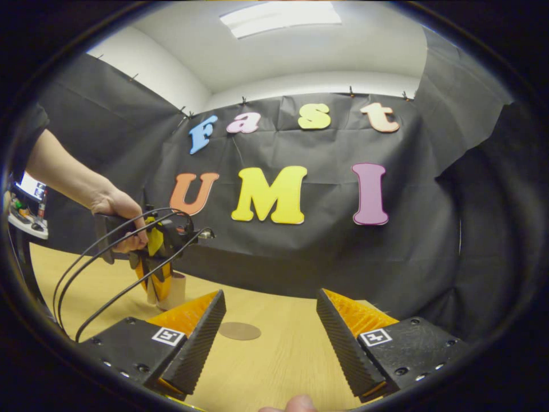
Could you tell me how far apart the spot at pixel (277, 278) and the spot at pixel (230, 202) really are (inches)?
19.6 inches

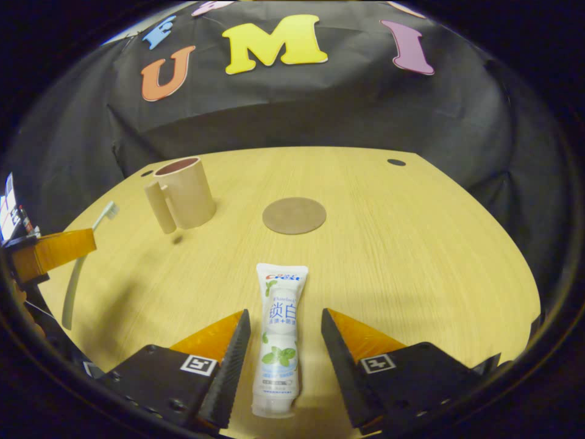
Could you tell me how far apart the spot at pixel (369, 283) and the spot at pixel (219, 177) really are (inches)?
16.3 inches

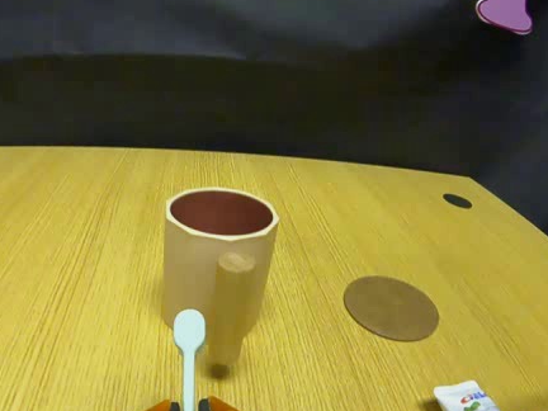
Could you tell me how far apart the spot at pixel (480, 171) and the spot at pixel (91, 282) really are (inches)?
28.6 inches

